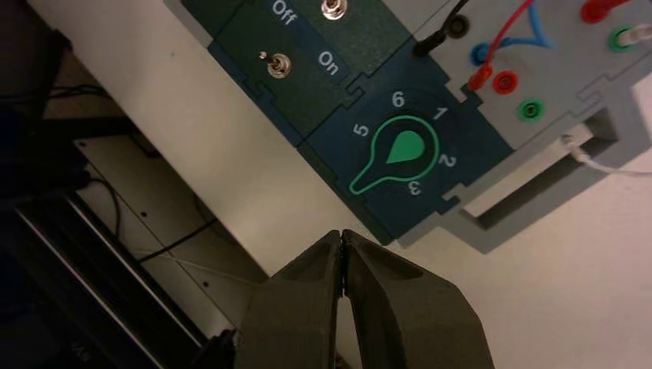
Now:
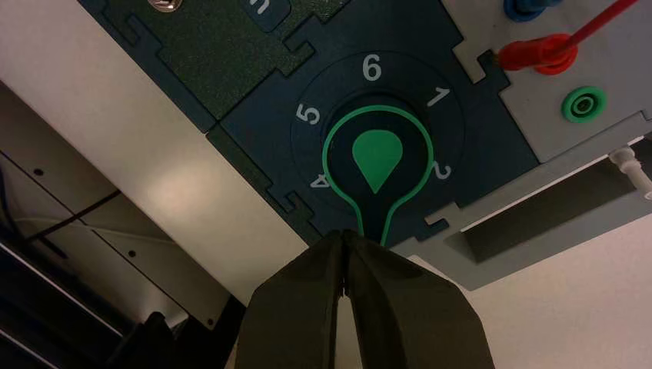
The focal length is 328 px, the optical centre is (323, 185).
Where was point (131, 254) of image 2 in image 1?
[205, 284]
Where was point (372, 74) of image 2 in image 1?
[398, 103]
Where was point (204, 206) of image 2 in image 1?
[276, 223]
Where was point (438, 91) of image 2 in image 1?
[439, 110]
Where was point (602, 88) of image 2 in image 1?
[539, 98]
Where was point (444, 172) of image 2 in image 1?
[451, 161]
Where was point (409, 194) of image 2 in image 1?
[426, 169]
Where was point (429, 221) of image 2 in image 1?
[445, 198]
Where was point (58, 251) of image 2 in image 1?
[149, 280]
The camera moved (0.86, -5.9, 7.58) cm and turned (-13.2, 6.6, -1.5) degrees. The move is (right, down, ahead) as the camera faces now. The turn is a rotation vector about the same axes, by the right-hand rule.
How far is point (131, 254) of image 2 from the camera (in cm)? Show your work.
Match in image 1: (205, 284)
Lens distortion: small
Corrected for the turn = (205, 284) rotated by (13.2, -6.6, 1.5) degrees = (165, 205)
Parallax in y = 205 - 254 = -49 px
Pixels from centre = 205 - 185 = 20 px
Depth = (focal length · move down - pixels from centre · move ahead) / parallax = (328 · (-5.9) - 20 · 7.58) / (-49) = (-1935.2 - 151.6) / (-49) = -2086.8 / (-49) = 42.6 cm
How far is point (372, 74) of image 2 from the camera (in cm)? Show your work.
Match in image 1: (398, 103)
Lens distortion: small
Corrected for the turn = (398, 103) rotated by (13.2, -6.6, 1.5) degrees = (367, 21)
Parallax in y = 21 - 74 = -53 px
Pixels from centre = 21 - 185 = -164 px
Depth = (focal length · move down - pixels from centre · move ahead) / parallax = (328 · (-5.9) - (-164) · 7.58) / (-53) = (-1935.2 - (-1243.12)) / (-53) = -692.08 / (-53) = 13.1 cm
